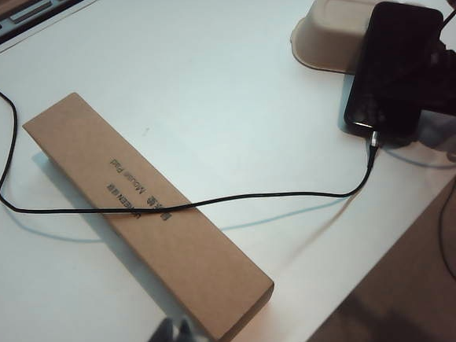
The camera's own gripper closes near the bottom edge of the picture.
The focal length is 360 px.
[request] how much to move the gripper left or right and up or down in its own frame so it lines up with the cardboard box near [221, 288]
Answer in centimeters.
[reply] right 1.6 centimeters and down 12.9 centimeters
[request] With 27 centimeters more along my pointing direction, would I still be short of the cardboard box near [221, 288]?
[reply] no
